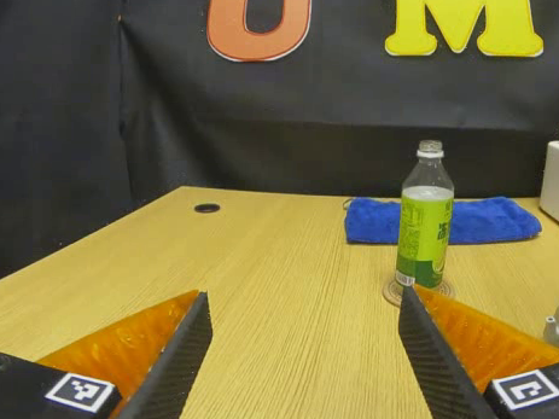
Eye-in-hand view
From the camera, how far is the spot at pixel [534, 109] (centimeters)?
63.6
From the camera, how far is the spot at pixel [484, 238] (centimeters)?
54.8
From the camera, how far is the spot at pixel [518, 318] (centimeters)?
35.4
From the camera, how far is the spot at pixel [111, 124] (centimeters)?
92.1
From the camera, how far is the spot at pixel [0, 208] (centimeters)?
70.5
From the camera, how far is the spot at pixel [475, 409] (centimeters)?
7.3
